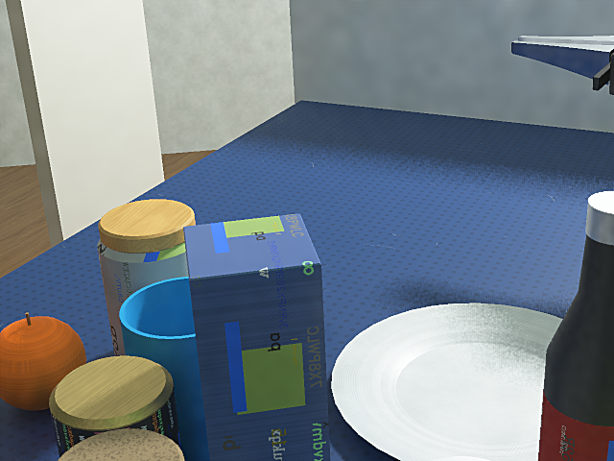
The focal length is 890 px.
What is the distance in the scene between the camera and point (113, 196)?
203.4 centimetres

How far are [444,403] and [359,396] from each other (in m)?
0.065

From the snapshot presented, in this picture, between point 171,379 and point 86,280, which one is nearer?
point 171,379

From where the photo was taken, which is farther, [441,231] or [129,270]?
[441,231]

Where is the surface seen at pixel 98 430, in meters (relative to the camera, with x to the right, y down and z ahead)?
(-0.118, 0.114, 0.508)

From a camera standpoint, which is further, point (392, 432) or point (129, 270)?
point (129, 270)

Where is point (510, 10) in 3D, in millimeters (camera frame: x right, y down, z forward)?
(281, -303, 1233)

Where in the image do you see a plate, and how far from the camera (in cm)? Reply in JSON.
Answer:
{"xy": [448, 382], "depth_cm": 70.8}

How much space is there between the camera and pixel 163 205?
73.4cm

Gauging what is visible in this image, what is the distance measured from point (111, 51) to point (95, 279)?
1152 mm

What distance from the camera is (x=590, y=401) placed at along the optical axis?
47.1 centimetres

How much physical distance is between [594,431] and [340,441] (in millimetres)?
224

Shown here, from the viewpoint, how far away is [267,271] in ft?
1.595

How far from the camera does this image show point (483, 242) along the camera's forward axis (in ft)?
3.091

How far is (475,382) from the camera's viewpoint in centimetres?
70.6

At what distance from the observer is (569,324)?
0.478 metres

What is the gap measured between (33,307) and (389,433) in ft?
1.301

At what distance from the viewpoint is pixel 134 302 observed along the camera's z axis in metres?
0.641
